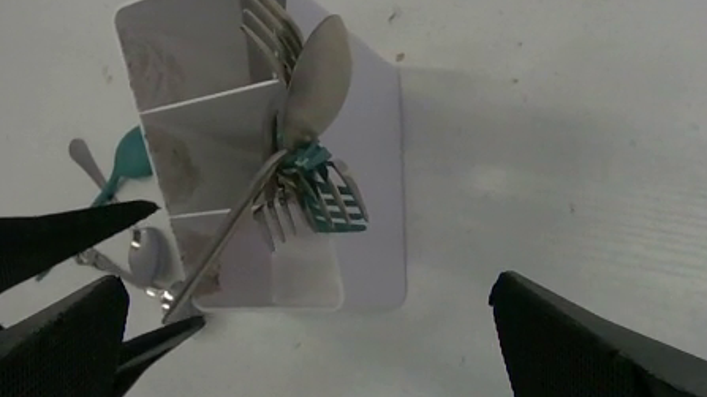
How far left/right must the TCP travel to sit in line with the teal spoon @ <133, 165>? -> 13.7 cm to the left
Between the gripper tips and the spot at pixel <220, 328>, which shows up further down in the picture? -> the spot at pixel <220, 328>
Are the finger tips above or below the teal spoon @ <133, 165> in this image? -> below
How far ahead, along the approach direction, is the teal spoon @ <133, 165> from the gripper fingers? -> 23.6 cm
